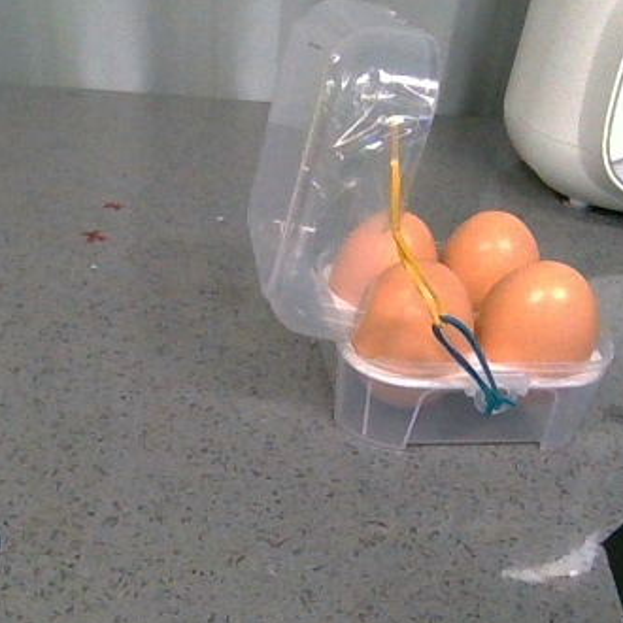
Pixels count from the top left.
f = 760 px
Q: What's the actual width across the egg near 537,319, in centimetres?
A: Approximately 3.9 cm.
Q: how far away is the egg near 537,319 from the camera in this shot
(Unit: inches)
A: About 10.0 in.
